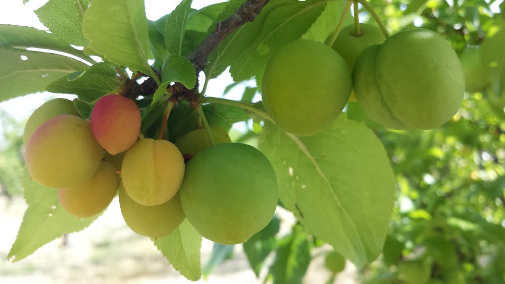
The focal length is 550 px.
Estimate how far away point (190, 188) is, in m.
0.149
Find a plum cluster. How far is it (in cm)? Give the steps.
Position in the image: (149, 172)
Opposite edges: (24, 137), (274, 206)
Apparent size = sqrt((274 - 24)**2 + (206 - 137)**2) = 259 px
Physical size ~ 7.0 cm
Distance from the camera = focal length * physical size / apparent size = 550 * 7.0 / 259 = 14.9 cm
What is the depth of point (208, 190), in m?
0.145
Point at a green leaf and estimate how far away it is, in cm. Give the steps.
Position in the image: (336, 186)
Opposite edges: (269, 124), (382, 249)
Apparent size = sqrt((382 - 269)**2 + (249 - 124)**2) = 169 px
Physical size ~ 5.7 cm
Distance from the camera = focal length * physical size / apparent size = 550 * 5.7 / 169 = 18.6 cm
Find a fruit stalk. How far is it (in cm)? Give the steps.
Position in the image: (206, 125)
Opposite edges: (198, 105), (214, 145)
Apparent size = sqrt((214 - 198)**2 + (145 - 105)**2) = 43 px
Physical size ~ 1.3 cm
Distance from the camera = focal length * physical size / apparent size = 550 * 1.3 / 43 = 16.6 cm
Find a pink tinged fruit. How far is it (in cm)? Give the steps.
Position in the image: (115, 123)
Opposite edges: (112, 94), (118, 152)
Apparent size = sqrt((118 - 112)**2 + (152 - 94)**2) = 58 px
Physical size ~ 1.6 cm
Distance from the camera = focal length * physical size / apparent size = 550 * 1.6 / 58 = 15.2 cm
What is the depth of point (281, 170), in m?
0.196
